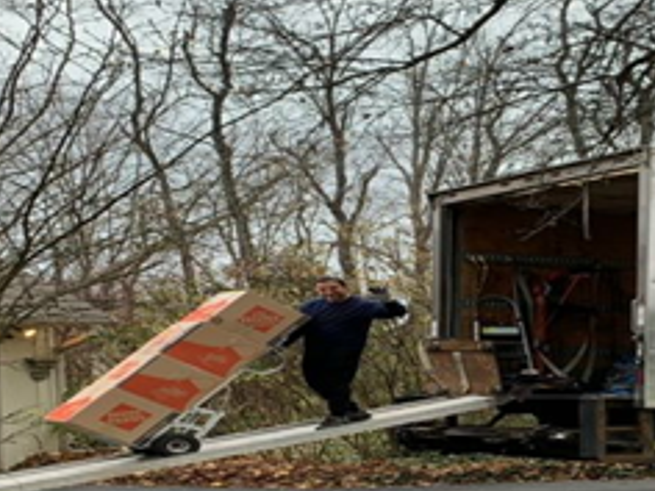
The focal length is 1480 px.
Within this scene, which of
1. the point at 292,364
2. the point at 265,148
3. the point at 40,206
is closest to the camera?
the point at 40,206

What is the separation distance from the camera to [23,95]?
6.50m

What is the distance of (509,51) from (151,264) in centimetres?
212

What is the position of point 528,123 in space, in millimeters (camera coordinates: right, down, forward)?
(1089, -661, 8028)

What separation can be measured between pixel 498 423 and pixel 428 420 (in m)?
1.22

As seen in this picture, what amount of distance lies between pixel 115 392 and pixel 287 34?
599 cm

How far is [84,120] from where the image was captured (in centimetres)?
601

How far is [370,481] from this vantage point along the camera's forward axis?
1770 cm

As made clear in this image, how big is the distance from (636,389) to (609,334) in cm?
276

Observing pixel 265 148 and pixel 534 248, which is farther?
pixel 534 248

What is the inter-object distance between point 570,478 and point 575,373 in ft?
10.9

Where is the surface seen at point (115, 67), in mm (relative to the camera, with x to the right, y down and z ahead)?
(-878, -736, 6466)

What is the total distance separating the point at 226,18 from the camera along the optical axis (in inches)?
252

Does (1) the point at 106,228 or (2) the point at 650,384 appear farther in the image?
(2) the point at 650,384

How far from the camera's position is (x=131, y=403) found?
39.1 ft

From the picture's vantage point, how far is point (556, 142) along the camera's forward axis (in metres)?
15.2

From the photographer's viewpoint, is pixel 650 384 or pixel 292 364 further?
pixel 292 364

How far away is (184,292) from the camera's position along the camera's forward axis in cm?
2037

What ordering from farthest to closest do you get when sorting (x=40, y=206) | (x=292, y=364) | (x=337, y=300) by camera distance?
(x=292, y=364)
(x=337, y=300)
(x=40, y=206)

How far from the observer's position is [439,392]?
13.9 meters

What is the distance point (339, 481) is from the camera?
57.8 feet

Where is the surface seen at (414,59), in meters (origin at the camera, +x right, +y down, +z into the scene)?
(0.38, -0.80, 6.49)

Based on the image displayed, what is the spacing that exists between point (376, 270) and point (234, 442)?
980 centimetres
